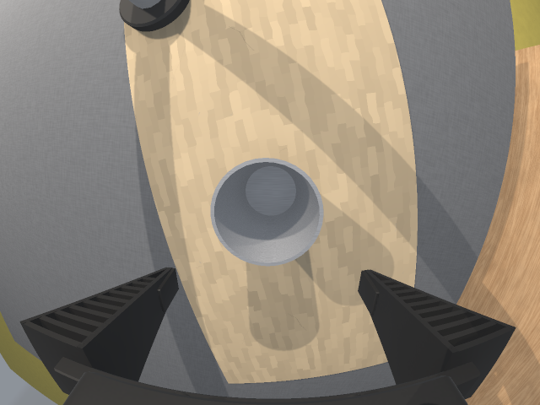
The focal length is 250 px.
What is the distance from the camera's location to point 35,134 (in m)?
0.263

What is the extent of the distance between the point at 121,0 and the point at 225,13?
5.31 inches

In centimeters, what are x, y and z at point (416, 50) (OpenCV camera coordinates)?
(16.9, -17.6, 22.1)

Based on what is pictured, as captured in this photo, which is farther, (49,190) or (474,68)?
(49,190)

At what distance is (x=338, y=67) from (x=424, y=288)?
0.309 meters

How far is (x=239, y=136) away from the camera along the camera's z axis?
0.839 ft

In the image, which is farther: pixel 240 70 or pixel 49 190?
pixel 49 190

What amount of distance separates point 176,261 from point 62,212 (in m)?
0.205

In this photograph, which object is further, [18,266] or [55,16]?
[18,266]

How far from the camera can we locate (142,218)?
287 mm

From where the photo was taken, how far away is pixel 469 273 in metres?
0.291

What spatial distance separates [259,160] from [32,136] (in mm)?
385

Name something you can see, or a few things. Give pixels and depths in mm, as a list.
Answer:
- cup (267, 212): 271 mm

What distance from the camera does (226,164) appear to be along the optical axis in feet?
0.867

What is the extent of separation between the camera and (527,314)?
259 mm

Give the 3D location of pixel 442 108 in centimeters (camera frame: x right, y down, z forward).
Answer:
(20.4, -11.1, 23.6)

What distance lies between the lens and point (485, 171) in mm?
251

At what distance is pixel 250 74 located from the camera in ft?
0.782
